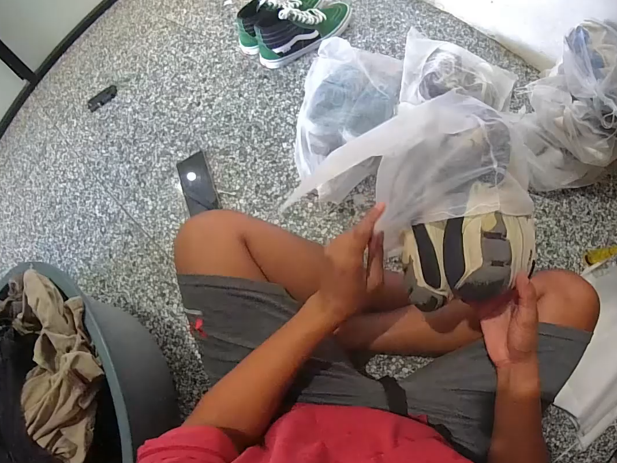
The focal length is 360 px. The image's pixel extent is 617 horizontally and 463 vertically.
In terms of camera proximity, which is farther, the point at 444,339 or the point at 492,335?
the point at 444,339

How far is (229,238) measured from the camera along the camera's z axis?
524 mm

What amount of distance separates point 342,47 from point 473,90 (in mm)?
328

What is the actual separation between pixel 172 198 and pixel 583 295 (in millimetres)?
845

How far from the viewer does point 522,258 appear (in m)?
0.330

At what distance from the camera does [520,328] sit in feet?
1.094

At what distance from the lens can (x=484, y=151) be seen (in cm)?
34.8

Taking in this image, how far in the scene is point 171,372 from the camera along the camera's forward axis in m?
0.701

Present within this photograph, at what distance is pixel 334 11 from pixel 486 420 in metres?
0.991

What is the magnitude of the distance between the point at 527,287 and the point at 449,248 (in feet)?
0.326

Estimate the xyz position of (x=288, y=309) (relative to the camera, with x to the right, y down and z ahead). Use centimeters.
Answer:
(-3.2, 11.6, 51.9)

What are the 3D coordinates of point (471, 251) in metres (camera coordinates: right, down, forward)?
(0.171, 0.019, 0.346)

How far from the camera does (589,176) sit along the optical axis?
656 millimetres

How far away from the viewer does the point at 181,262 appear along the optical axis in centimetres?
53.2

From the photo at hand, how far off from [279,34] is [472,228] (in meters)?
0.683

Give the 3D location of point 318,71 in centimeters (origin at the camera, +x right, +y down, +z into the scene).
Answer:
(0.8, -36.3, 75.0)

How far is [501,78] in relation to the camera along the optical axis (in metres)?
0.686

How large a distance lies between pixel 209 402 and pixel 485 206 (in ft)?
1.316

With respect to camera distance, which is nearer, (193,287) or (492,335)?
(492,335)

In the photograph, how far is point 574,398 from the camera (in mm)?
502

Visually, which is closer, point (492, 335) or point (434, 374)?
point (492, 335)
